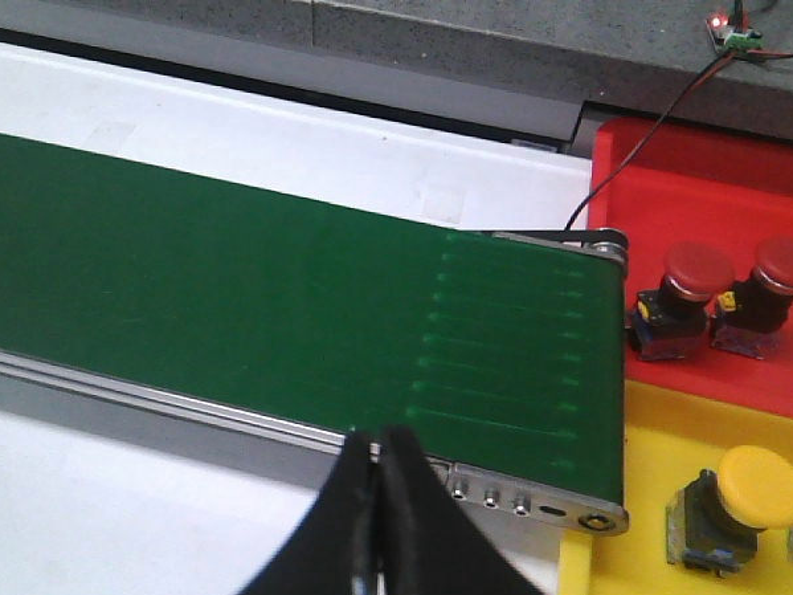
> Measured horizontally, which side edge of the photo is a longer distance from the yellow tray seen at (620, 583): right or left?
Left
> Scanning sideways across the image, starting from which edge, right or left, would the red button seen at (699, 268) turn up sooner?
Right
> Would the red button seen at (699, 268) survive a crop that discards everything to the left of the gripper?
Yes
